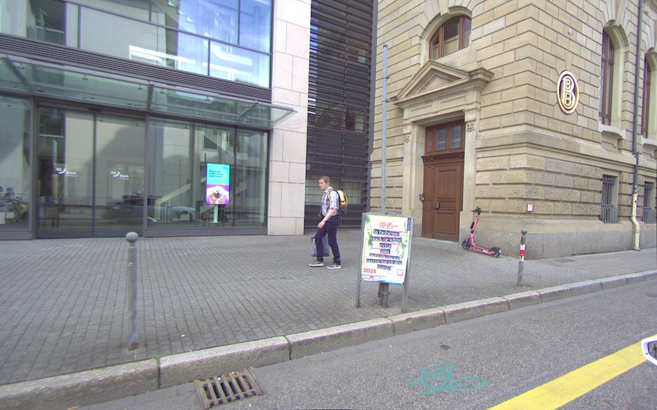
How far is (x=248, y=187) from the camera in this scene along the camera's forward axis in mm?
31411

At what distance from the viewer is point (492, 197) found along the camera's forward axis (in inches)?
379

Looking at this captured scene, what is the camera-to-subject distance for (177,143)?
28.2 m

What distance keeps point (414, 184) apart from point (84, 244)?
9.90 meters

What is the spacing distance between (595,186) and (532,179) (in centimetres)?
468

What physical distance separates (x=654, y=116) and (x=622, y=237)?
5790 millimetres

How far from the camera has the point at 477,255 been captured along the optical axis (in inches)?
339

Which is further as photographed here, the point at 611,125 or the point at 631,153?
the point at 631,153

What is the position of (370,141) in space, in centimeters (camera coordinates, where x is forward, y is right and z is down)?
(1401, 163, -264)

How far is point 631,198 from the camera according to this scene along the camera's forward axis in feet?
41.1

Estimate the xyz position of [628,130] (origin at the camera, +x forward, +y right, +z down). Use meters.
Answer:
(12.64, 11.17, -2.79)

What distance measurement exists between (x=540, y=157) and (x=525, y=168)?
2.52 ft

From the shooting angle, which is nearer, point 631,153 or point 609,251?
point 609,251

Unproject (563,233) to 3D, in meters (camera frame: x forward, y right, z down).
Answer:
(10.08, 6.95, 0.76)

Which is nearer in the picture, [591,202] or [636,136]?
[591,202]

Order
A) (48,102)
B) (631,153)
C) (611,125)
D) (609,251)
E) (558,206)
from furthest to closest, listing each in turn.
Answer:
(631,153), (611,125), (609,251), (558,206), (48,102)

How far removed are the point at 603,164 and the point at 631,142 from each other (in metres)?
2.50

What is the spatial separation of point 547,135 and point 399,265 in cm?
602

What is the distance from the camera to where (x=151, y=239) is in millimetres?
8672

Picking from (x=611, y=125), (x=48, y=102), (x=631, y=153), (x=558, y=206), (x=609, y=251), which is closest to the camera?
(x=48, y=102)

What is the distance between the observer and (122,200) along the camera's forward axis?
9.35 m

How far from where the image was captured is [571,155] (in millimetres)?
10377

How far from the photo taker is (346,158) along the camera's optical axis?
13.7 metres
